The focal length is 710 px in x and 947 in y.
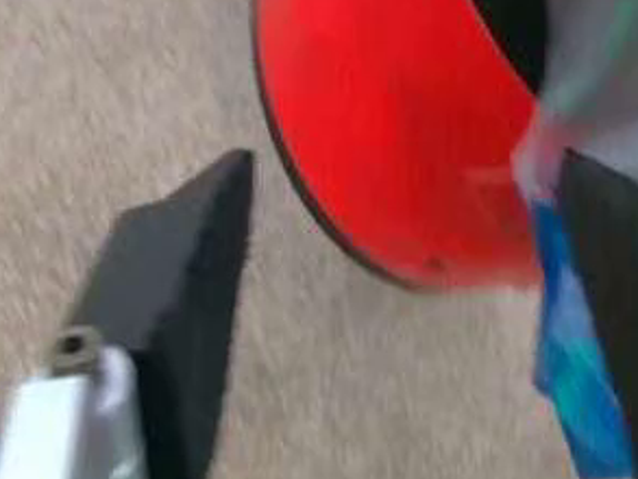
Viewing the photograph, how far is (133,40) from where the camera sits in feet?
1.493

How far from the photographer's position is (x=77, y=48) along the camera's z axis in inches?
17.38

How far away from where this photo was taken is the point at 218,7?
481 mm

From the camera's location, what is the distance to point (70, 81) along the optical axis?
0.434 metres

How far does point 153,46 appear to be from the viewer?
0.458 m

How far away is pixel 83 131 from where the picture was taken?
1.400 feet
